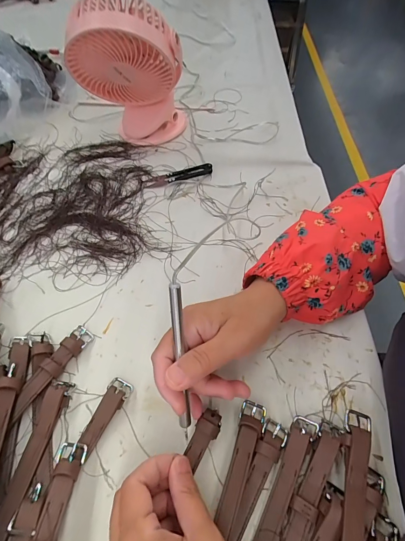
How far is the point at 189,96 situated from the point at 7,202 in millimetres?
346

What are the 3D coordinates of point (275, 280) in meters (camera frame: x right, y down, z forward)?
(0.067, 0.009, 0.277)

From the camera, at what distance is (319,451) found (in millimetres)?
252

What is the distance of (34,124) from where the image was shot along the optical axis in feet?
1.534

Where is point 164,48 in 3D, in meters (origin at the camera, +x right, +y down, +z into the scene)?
(-0.044, -0.258, 0.352)

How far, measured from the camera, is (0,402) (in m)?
0.252

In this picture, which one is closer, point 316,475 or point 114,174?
point 316,475

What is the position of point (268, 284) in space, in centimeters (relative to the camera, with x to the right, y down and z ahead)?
(6.1, 1.3, 27.9)

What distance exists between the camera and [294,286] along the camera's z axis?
27.5 cm

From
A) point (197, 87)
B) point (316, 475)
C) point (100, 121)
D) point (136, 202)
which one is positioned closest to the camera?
point (316, 475)

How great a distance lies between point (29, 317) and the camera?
0.327 metres

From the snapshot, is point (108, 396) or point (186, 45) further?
point (186, 45)

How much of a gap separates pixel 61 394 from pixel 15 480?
68mm

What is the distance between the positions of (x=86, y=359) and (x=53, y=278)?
0.109m

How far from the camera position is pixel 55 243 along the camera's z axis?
381 mm

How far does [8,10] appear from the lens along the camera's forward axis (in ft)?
2.407

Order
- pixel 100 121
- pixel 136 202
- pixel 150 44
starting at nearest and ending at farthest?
pixel 150 44 → pixel 136 202 → pixel 100 121

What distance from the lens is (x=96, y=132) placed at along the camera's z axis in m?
0.486

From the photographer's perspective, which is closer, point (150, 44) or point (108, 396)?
point (108, 396)

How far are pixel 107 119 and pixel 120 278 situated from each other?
1.008 ft

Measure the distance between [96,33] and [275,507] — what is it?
0.483 m

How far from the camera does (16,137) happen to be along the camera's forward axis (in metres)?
0.459

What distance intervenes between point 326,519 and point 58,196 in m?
0.452
